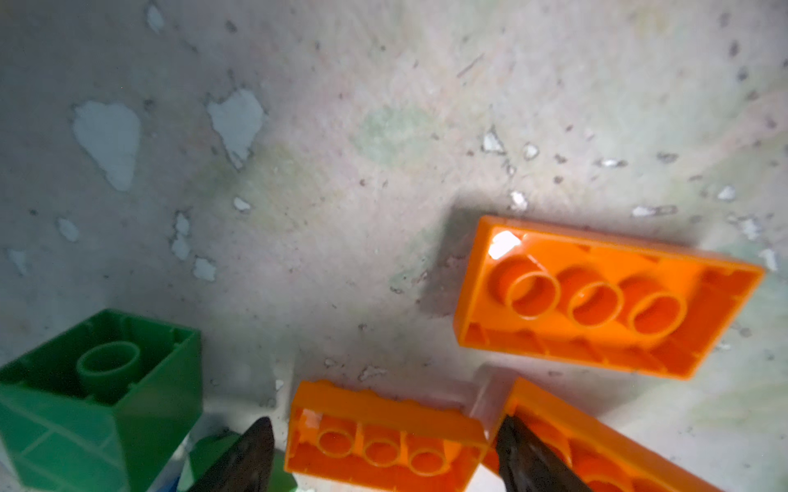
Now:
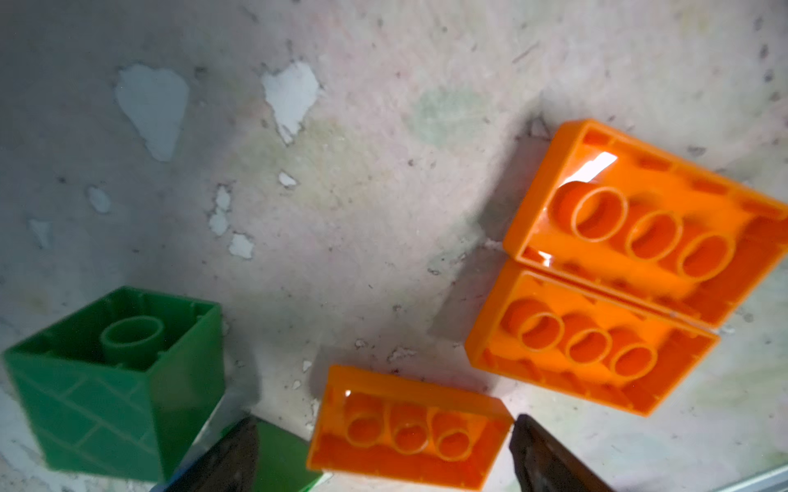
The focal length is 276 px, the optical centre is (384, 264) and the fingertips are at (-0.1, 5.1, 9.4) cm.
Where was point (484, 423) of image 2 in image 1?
[459, 446]
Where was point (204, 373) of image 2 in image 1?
[182, 396]
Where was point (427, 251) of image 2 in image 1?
[388, 270]
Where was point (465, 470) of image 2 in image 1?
[440, 485]
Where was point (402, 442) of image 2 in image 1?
[374, 455]
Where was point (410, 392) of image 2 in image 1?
[379, 412]
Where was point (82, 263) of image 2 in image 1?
[58, 289]
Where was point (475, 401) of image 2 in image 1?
[449, 425]
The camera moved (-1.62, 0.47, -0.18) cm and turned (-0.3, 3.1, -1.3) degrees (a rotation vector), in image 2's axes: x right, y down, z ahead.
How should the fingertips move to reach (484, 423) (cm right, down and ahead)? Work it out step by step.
Same point in image 1: (459, 446)
Lens distortion: small
Corrected for the turn = (459, 446) rotated by (0.3, -3.1, 1.3) degrees = (439, 443)
Shift in x = 439 - 484 = -45 px
Pixels from centre = 439 - 384 = 55 px
Depth = (focal length * move right - pixels from centre * move ahead) / shift = (276 * (-1.62) - 55 * (-0.18)) / (-45) = (-447.12 - (-9.9)) / (-45) = -437.22 / (-45) = 9.7 cm
Right of the camera: about 3.5 cm
Down from the camera: about 5.2 cm
Offset = (right, down, depth) - fingertips = (3.5, 5.2, 9.7) - (-0.1, 5.1, 9.4) = (3.6, 0.1, 0.3) cm
If I closed now, would that point be between the fingertips? maybe
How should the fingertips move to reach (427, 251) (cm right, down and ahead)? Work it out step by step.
Same point in image 1: (388, 270)
Lens distortion: small
Corrected for the turn = (388, 270) rotated by (0.3, -3.1, 1.3) degrees = (373, 268)
Shift in x = 373 - 427 = -54 px
Pixels from centre = 373 - 384 = -11 px
Depth = (focal length * move right - pixels from centre * move ahead) / shift = (276 * (-1.62) - (-11) * (-0.18)) / (-54) = (-447.12 - 1.98) / (-54) = -449.1 / (-54) = 8.3 cm
Right of the camera = (x - centre x) * depth / focal length = (427 - 384) * 8.3 / 276 = 1.3 cm
Down from the camera = (y - centre y) * depth / focal length = (251 - 264) * 8.3 / 276 = -0.4 cm
Offset = (right, down, depth) - fingertips = (1.3, -0.4, 8.3) - (-0.1, 5.1, 9.4) = (1.4, -5.5, -1.1) cm
If I closed now, would that point be between the fingertips? no
